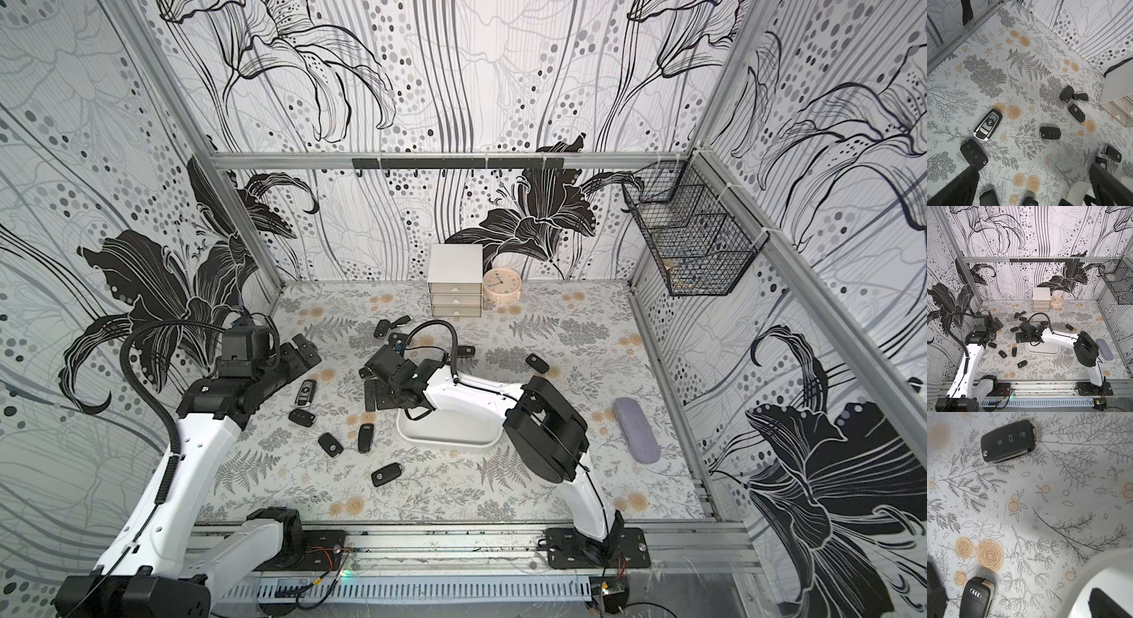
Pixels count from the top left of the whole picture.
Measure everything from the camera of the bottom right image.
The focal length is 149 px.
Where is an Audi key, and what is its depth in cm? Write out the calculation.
Pixel: (976, 606)
Edges: (961, 603), (988, 612)
Size in the image = √((988 − 961)² + (612 − 603)²) = 28 px
Real size ≈ 3.4 cm
Distance from the camera = focal length × real size ÷ size in the image = 149 × 3.4 ÷ 28 = 18.1 cm
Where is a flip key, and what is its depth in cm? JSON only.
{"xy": [1009, 440], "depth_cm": 16.6}
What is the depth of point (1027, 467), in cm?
17.5
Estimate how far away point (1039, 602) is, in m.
0.164
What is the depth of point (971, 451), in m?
0.204
